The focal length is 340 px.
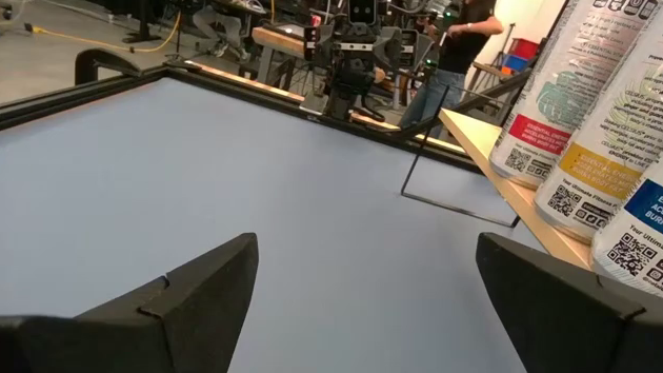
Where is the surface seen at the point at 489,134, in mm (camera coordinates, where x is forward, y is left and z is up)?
(425, -200, 66)

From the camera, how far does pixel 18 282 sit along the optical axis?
253 millimetres

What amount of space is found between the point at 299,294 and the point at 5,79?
9.089 feet

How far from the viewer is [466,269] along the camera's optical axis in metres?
0.45

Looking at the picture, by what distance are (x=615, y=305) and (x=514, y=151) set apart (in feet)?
0.78

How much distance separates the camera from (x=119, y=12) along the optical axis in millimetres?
4168

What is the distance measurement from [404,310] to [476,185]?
18.68 inches

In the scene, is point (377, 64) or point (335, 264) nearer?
point (335, 264)

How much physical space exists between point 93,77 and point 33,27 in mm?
3650

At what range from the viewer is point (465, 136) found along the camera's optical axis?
0.37 metres

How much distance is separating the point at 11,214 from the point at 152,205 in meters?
0.11

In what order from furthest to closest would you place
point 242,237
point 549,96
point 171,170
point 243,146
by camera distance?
point 243,146, point 171,170, point 549,96, point 242,237

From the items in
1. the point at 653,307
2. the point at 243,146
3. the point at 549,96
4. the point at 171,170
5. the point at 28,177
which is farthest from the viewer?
the point at 243,146

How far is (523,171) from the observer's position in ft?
0.89

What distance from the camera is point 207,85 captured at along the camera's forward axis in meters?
0.77

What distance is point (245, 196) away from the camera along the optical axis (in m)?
0.44

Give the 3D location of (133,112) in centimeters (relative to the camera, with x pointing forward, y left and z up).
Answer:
(54.8, 31.8, 11.9)

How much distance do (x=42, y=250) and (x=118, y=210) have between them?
0.07m

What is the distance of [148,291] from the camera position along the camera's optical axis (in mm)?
68

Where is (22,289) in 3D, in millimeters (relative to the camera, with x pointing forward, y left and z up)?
(250, 226, -75)

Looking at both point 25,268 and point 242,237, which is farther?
point 25,268

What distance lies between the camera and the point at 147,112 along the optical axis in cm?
56.7

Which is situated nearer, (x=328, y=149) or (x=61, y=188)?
(x=61, y=188)
